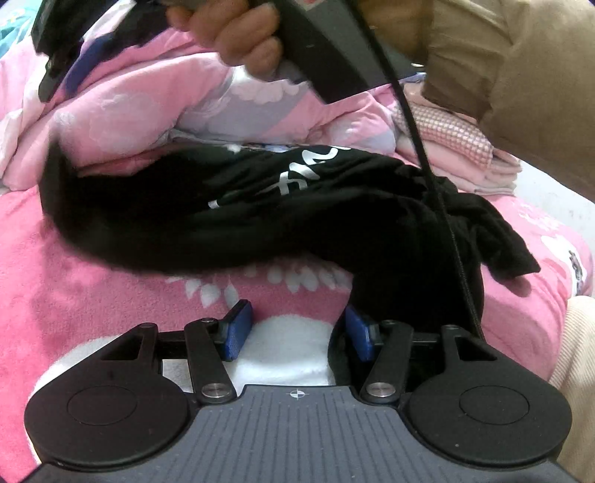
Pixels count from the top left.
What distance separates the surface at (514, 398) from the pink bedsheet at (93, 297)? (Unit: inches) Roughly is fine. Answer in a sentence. The 3D distance between the surface at (514, 398) and the pink bedsheet at (93, 297) comes to 8 in.
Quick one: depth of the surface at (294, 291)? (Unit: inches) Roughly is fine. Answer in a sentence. In camera coordinates, the surface at (294, 291) has a depth of 7 in.
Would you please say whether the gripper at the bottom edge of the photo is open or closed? It is open.
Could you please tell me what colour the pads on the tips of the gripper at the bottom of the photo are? Blue
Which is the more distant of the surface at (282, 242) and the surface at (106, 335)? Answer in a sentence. Of the surface at (282, 242) and the surface at (106, 335), the one farther from the camera is the surface at (282, 242).
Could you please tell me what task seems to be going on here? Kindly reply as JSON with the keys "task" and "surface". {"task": "handling a garment, possibly to fold or arrange it", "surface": "bed"}
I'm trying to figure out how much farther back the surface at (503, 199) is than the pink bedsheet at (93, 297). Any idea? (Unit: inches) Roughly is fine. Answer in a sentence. From the camera, the surface at (503, 199) is more distant than the pink bedsheet at (93, 297) by 14 in.
